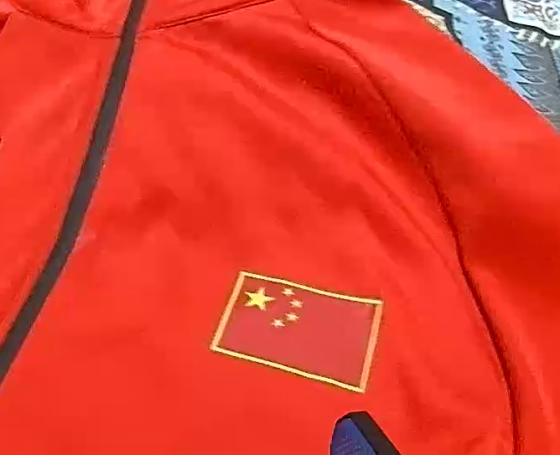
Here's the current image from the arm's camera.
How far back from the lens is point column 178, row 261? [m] 0.209 m.
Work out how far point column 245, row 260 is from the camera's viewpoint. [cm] 20.9 cm.
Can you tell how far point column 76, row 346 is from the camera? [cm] 18.8 cm.
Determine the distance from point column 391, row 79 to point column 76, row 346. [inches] 7.2 in.
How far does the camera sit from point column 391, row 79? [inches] 9.1 in.
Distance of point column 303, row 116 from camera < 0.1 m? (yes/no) No.
